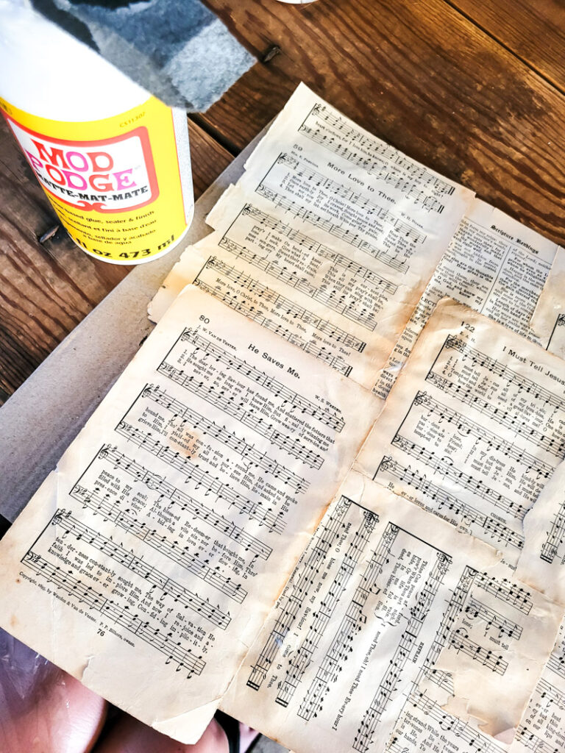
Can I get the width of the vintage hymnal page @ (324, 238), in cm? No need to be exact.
15 cm.
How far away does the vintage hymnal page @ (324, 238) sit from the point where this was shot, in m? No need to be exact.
0.43 m.
